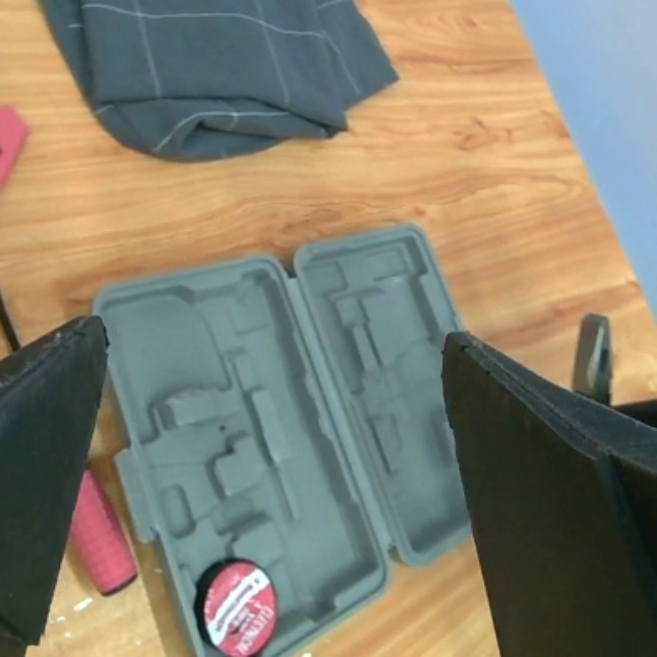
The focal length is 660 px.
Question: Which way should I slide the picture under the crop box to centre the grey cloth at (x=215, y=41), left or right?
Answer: Right

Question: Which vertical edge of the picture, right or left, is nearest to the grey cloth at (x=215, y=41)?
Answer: Left

